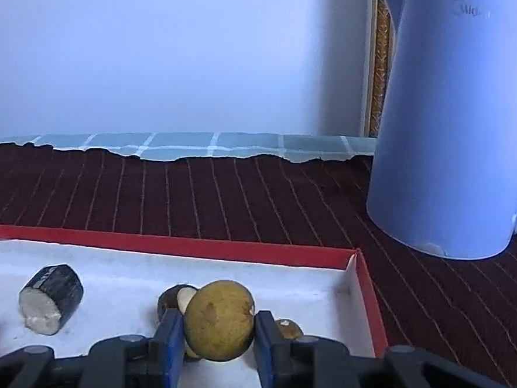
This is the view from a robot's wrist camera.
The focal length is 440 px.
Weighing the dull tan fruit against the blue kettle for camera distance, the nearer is the dull tan fruit.
